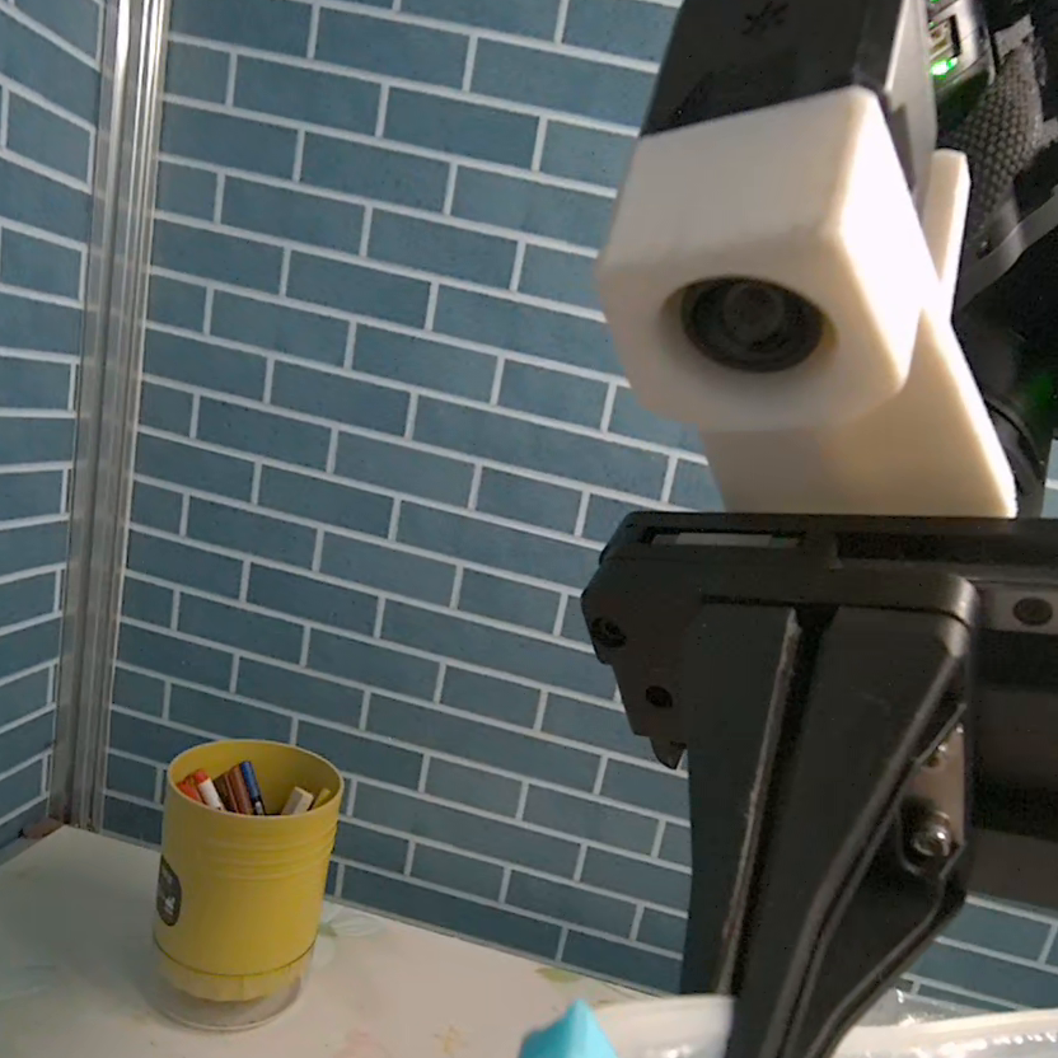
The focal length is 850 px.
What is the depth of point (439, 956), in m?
0.701
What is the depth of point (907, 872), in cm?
14.1
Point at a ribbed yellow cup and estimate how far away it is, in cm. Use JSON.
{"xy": [239, 867], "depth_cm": 53.6}
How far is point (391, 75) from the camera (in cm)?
63.2
